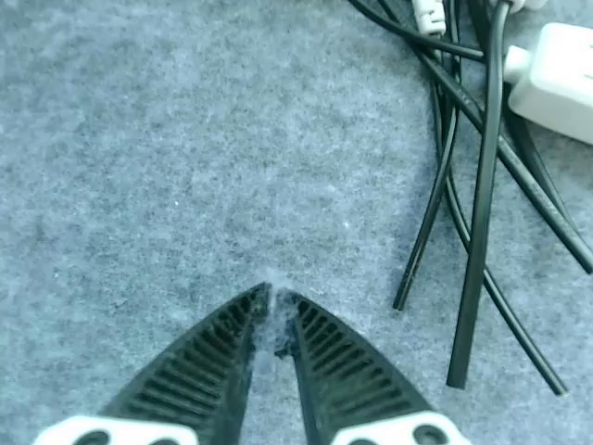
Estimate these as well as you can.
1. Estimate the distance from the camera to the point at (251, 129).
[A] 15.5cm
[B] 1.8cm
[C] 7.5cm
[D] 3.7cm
[A]
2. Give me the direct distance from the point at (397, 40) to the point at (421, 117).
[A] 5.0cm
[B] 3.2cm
[B]
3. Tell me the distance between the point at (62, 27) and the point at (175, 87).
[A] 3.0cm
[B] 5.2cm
[B]
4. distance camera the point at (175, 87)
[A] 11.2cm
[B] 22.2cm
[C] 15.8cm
[C]
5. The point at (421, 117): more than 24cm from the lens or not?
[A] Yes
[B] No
[B]
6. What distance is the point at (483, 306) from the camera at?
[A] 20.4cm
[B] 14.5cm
[B]
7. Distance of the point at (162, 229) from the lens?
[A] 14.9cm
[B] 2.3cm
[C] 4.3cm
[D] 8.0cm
[A]
